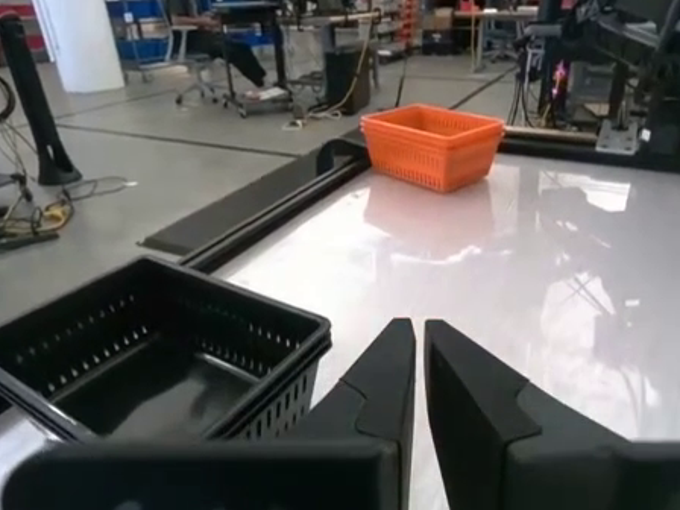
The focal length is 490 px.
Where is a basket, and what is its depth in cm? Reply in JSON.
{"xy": [433, 144], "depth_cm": 60.8}
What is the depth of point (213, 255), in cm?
49.0
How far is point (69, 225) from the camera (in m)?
2.152
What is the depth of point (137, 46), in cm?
416.0
